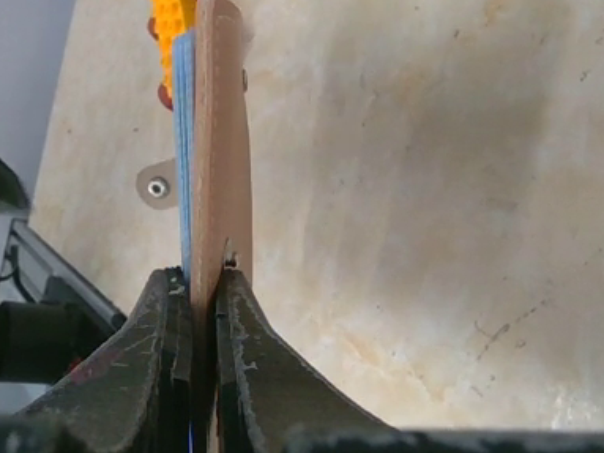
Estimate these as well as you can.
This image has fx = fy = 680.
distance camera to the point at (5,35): 736 mm.
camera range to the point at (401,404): 273 mm.
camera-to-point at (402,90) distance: 293 mm.
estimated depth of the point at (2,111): 753 mm.
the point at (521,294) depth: 237 mm.
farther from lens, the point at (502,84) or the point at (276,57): The point at (276,57).
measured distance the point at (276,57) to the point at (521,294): 201 mm.
